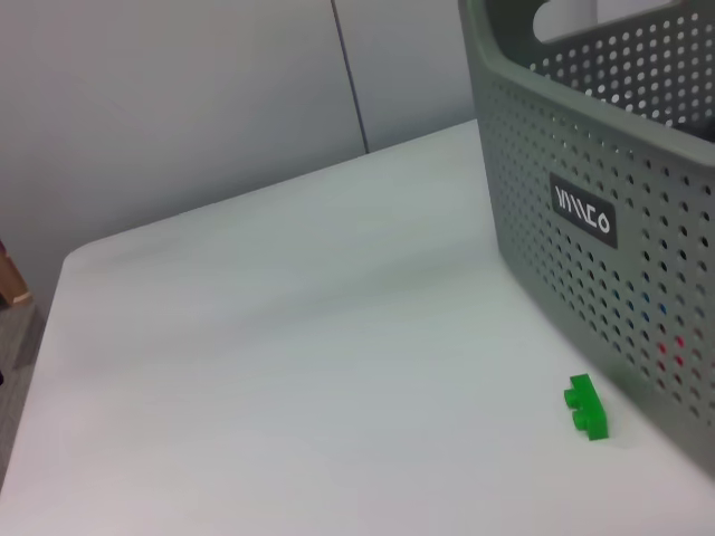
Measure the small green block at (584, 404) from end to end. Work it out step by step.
Physical size ≈ 3.4 cm
Endpoints: (573, 376), (597, 438)
Size in the image = sqrt((597 - 573)^2 + (438 - 376)^2) = 66 px
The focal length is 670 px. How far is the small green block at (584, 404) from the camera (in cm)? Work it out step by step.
Distance from the camera = focal length * physical size / size in the image = 670 * 3.4 / 66 = 34.5 cm
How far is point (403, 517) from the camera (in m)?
0.318
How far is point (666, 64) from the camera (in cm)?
47.7
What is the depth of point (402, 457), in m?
0.349
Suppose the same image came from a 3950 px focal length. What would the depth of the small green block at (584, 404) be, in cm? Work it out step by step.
Distance from the camera = focal length * physical size / size in the image = 3950 * 3.4 / 66 = 203.5 cm
